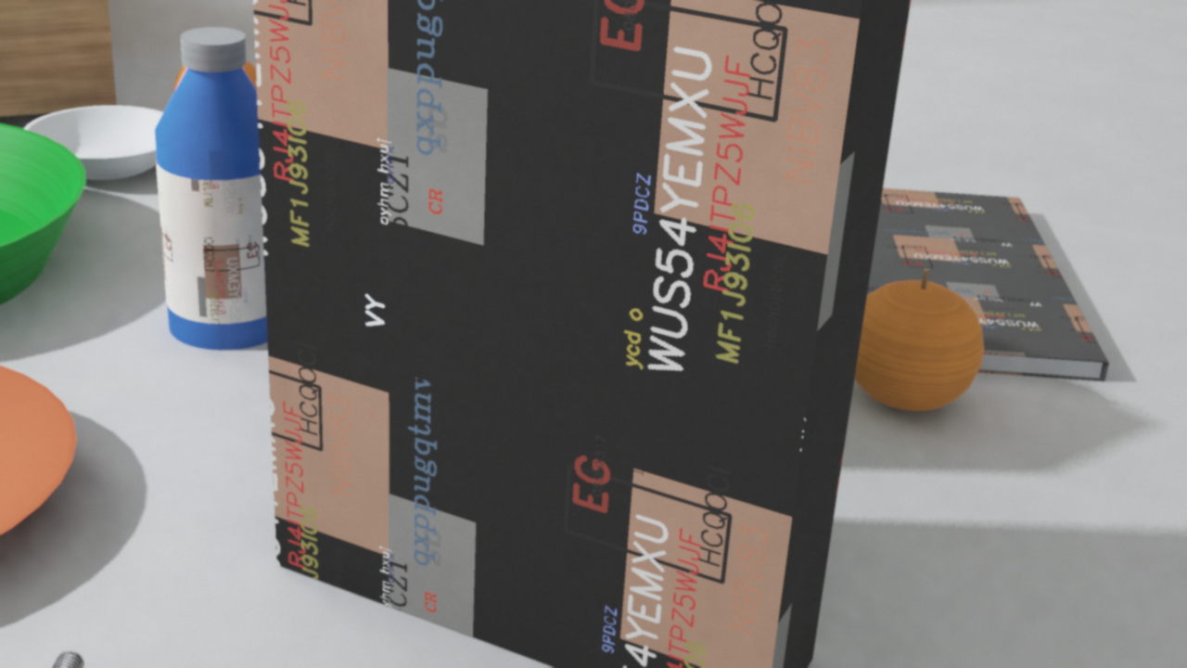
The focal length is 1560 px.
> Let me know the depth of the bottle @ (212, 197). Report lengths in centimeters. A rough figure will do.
75
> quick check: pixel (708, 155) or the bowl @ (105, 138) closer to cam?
pixel (708, 155)
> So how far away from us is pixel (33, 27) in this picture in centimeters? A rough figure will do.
102
